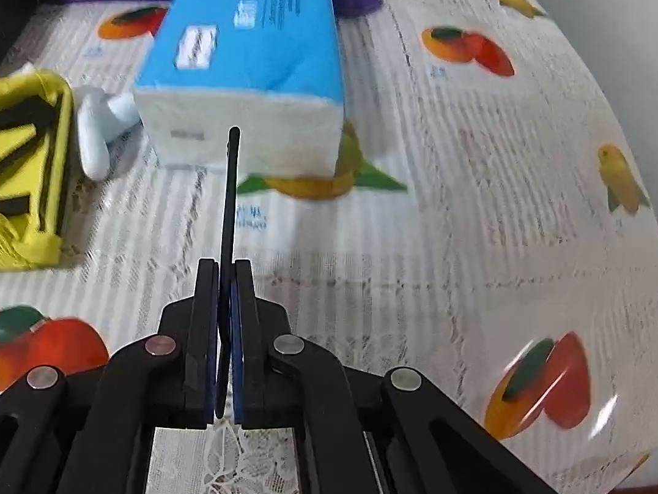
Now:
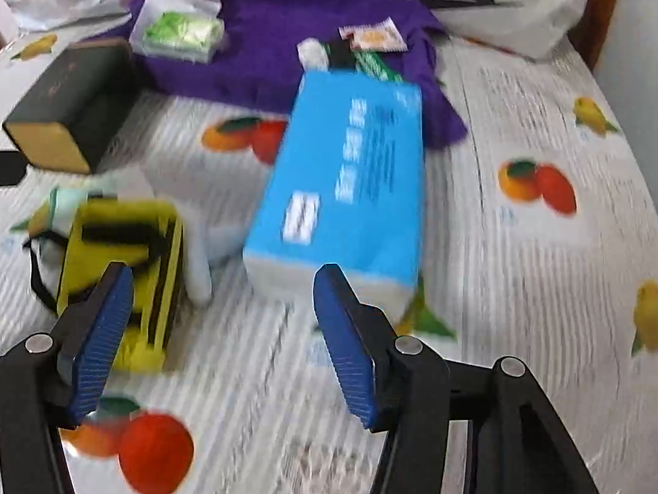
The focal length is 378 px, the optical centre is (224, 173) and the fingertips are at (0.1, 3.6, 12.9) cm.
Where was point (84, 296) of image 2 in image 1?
out of view
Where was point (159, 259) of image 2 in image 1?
[47, 132]
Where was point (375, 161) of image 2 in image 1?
out of view
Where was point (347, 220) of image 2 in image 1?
[250, 43]
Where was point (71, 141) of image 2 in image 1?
out of view
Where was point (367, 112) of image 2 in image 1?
out of view
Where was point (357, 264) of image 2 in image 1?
[268, 84]
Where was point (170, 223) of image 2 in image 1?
[59, 94]
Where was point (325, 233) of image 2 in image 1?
[225, 56]
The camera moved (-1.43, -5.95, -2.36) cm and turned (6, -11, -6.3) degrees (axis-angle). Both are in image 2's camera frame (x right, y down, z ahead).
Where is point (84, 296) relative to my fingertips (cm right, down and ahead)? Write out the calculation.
Match in image 1: out of view, so can't triangulate
Estimated depth: about 20.7 cm
Right of the camera: about -8.4 cm
Down from the camera: about 7.4 cm
From the fingertips = (right, down, depth) - fingertips = (-8.4, 7.4, 20.7) - (0.1, 3.6, 12.9) = (-8.5, 3.8, 7.8) cm
Would the fingertips close on that exact spot? no
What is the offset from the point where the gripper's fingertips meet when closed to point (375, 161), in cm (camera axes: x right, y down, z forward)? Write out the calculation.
Match in image 1: out of view, so can't triangulate
Estimated depth: about 19.7 cm
Right of the camera: about 8.4 cm
Down from the camera: about -0.7 cm
From the fingertips = (right, down, depth) - fingertips = (8.4, -0.7, 19.7) - (0.1, 3.6, 12.9) = (8.3, -4.3, 6.8) cm
Would the fingertips close on that exact spot? no
